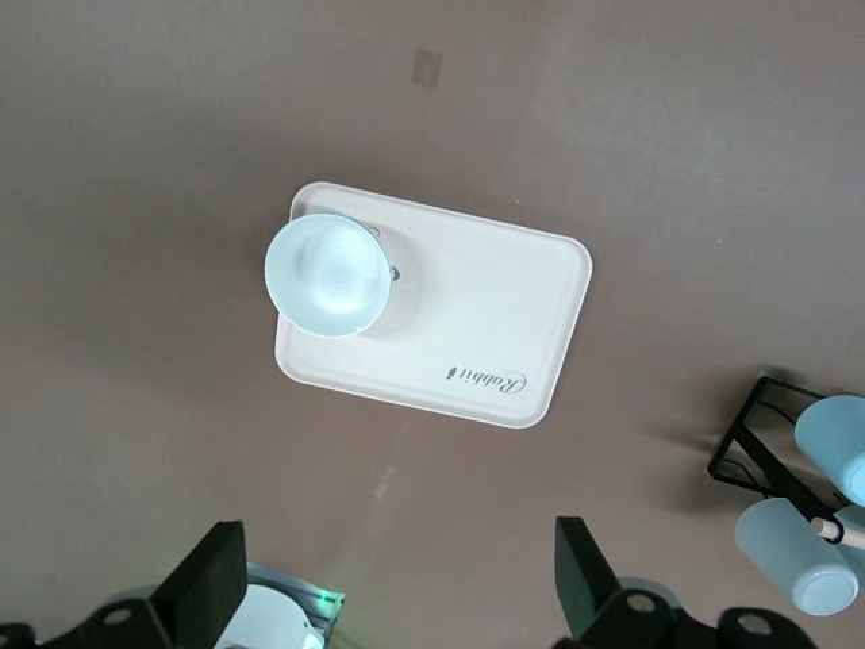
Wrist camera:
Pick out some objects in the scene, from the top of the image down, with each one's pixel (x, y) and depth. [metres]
light blue bowl: [329, 275], 0.531 m
white rectangular tray: [477, 323], 0.558 m
black metal cup rack: [785, 400], 0.567 m
light blue cup: [830, 431], 0.464 m
light blue cup: [810, 571], 0.450 m

